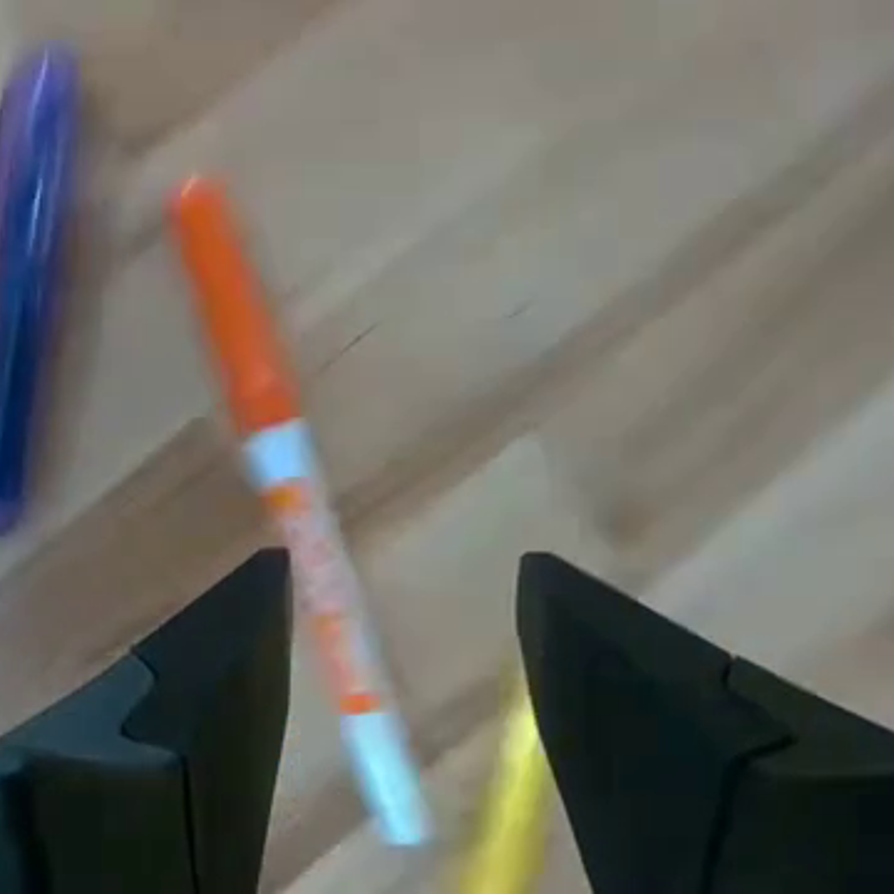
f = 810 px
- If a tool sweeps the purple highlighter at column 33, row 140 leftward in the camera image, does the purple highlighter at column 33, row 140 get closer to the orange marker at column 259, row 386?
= no
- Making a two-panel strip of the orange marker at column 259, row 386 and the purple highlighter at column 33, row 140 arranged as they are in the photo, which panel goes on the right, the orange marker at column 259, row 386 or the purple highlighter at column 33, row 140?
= the orange marker
